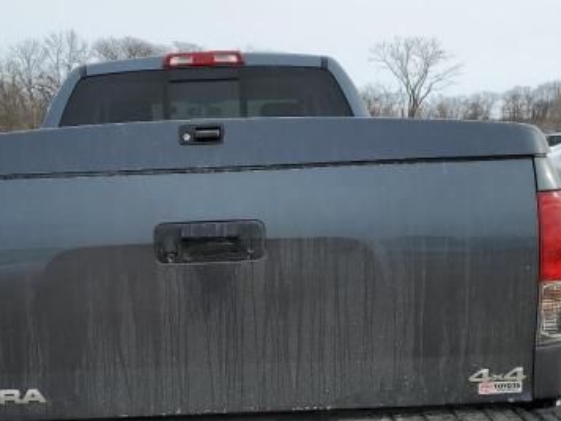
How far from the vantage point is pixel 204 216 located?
5.89 ft

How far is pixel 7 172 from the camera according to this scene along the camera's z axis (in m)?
1.77

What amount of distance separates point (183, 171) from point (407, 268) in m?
0.69

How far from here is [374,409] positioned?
6.28ft

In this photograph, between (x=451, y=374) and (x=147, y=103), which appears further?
(x=147, y=103)

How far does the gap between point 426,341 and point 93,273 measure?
0.98 metres

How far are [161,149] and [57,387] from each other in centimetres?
76

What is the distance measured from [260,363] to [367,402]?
0.34 metres

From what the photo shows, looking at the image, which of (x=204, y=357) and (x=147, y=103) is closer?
(x=204, y=357)

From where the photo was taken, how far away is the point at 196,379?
1832 millimetres

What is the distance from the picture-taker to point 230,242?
1818mm

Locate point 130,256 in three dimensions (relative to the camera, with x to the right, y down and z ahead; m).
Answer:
(-0.42, 0.13, 1.77)

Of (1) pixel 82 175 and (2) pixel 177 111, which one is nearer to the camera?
(1) pixel 82 175

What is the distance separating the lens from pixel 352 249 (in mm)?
1847

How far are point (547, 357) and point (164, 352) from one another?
1118 millimetres

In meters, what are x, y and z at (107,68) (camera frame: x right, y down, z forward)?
(-1.02, -0.84, 3.81)

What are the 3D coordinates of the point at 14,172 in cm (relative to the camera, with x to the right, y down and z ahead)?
(-75, -11, 178)

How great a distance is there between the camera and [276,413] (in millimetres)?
1894

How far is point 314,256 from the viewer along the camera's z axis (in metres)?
1.84

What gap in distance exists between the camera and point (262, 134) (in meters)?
1.88

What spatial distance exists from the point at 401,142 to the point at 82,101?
95.6 inches
